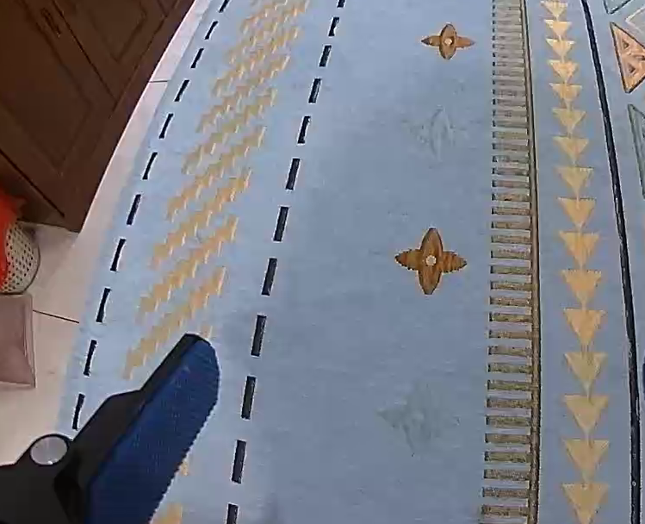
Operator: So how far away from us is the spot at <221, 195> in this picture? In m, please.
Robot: 0.385 m.
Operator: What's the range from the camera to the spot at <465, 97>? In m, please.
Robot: 0.378 m.
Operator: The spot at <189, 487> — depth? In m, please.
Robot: 0.300 m.
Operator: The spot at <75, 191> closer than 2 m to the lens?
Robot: Yes.
